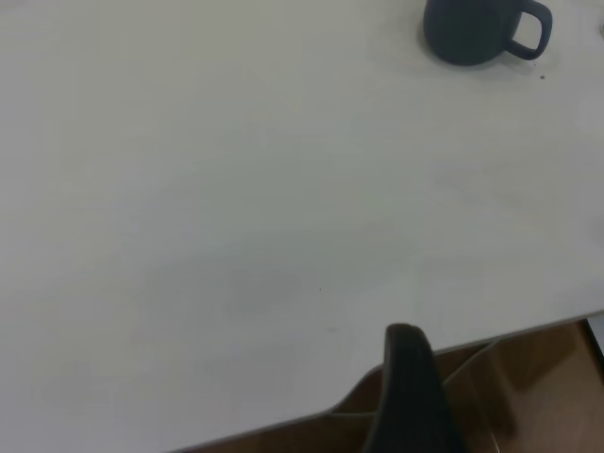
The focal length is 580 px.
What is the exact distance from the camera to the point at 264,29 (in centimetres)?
61.6

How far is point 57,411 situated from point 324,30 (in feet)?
1.451

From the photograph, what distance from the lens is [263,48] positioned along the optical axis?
605mm

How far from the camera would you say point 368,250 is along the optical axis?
19.81 inches

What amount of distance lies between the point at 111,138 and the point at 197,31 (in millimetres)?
154

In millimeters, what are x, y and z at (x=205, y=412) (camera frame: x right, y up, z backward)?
(-79, -137, -443)

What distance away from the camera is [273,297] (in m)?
0.484

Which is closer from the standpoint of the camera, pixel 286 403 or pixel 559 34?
pixel 286 403

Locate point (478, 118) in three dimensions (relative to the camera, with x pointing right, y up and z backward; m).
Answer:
(0.166, 0.112, -0.565)

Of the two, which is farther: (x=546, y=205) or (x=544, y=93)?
(x=544, y=93)

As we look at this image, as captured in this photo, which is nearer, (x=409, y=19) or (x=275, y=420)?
(x=275, y=420)

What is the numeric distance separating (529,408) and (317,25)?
3.321 feet

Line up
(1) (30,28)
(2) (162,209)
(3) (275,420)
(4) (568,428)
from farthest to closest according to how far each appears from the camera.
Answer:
(4) (568,428) > (1) (30,28) > (2) (162,209) > (3) (275,420)

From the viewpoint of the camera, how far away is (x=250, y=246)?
1.656ft

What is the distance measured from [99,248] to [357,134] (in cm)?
25.8

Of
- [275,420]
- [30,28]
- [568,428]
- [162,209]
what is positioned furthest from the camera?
[568,428]

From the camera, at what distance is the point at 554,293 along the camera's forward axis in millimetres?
486

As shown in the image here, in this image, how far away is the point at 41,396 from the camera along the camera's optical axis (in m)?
0.449

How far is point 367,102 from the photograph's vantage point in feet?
1.884

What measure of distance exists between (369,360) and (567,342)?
4.528 ft

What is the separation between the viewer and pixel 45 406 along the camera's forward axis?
0.446m

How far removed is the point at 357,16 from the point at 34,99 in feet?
1.119

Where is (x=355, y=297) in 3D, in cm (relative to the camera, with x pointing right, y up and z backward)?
(3.9, -5.4, -48.4)
